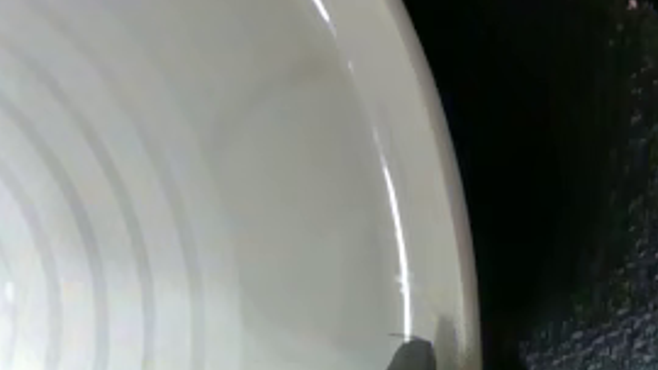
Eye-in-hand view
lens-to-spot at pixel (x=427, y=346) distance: 9.6 cm
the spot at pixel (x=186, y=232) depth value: 10.8 cm
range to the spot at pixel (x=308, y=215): 10.2 cm
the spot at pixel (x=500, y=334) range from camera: 10.2 cm
